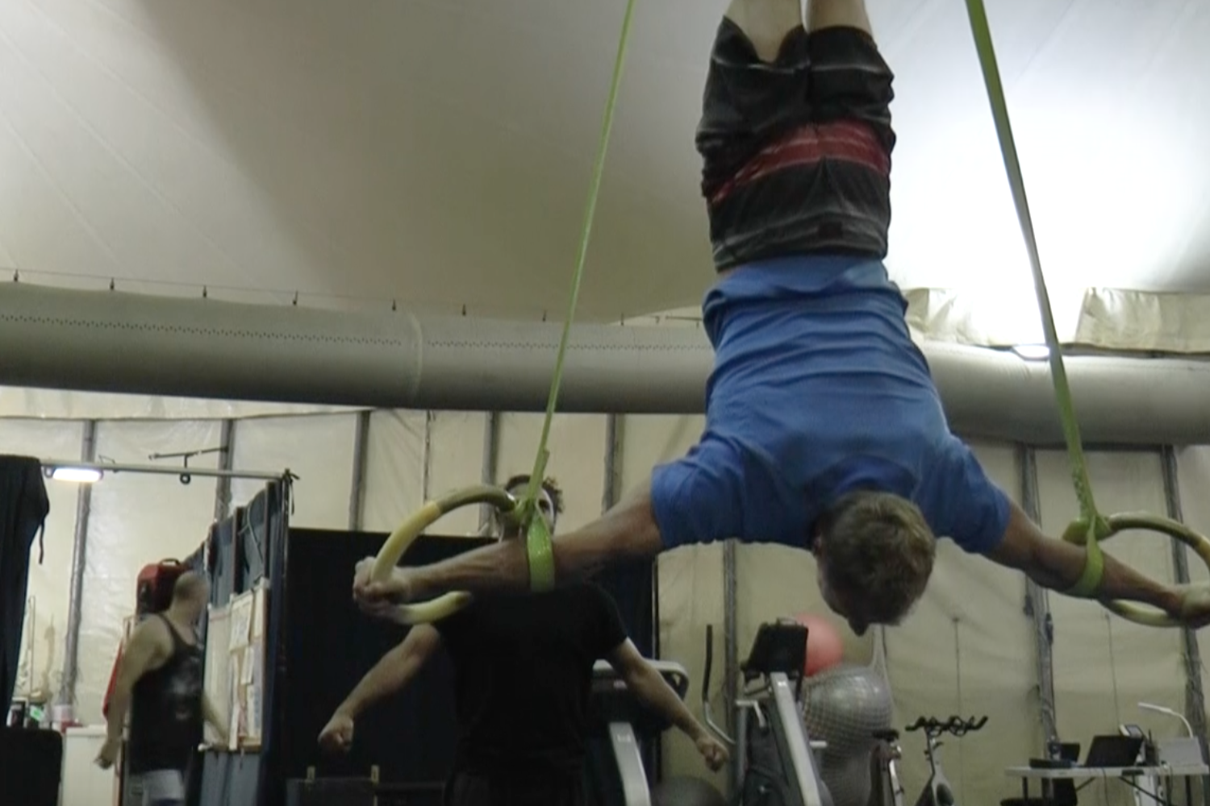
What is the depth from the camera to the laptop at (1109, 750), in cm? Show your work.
Opposite edges: (1085, 751), (1144, 751)
Physical size parallel to the image plane ≈ 29.4 cm
Apparent size = 1144 − 1085 = 59 px
Focal length ≈ 1560 px
Distance = focal length × physical size / apparent size = 1560 × 29.4 / 59 = 777.4 cm
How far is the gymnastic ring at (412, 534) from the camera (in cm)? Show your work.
Opposite edges: (496, 486), (404, 623)
Physical size parallel to the image plane ≈ 27.3 cm
Apparent size = √((496 − 404)² + (623 − 486)²) = 165 px
Distance = focal length × physical size / apparent size = 1560 × 27.3 / 165 = 258.1 cm
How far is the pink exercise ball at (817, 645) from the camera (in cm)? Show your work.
Opposite edges: (809, 613), (809, 678)
Physical size parallel to the image plane ≈ 34.4 cm
Apparent size = 678 − 613 = 65 px
Distance = focal length × physical size / apparent size = 1560 × 34.4 / 65 = 825.6 cm
